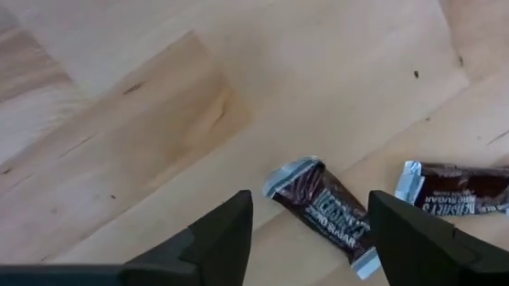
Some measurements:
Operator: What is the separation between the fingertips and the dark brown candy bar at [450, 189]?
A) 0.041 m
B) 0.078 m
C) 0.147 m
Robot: B) 0.078 m
